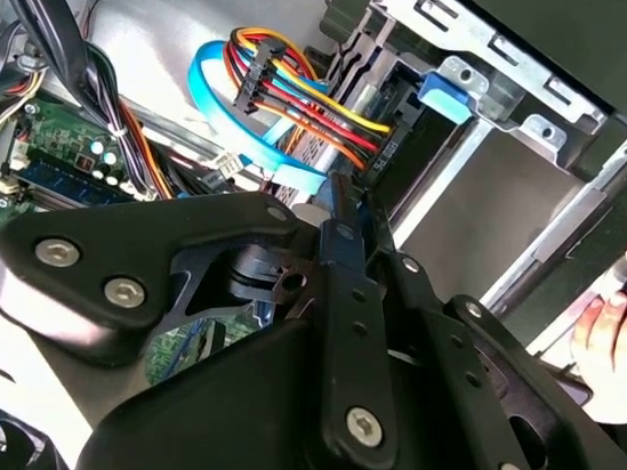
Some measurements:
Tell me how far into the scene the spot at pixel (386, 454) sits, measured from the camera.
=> 6.1 centimetres
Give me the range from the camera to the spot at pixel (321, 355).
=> 7.5 centimetres
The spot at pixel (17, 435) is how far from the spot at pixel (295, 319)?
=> 34.0 centimetres
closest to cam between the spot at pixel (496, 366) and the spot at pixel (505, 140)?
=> the spot at pixel (496, 366)
